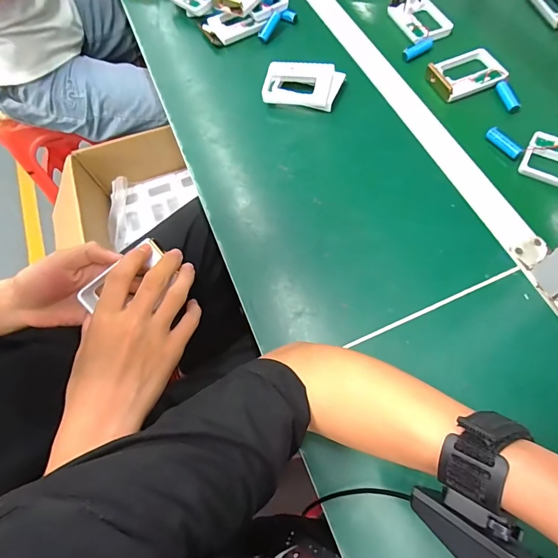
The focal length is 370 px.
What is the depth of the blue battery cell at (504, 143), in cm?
47.6
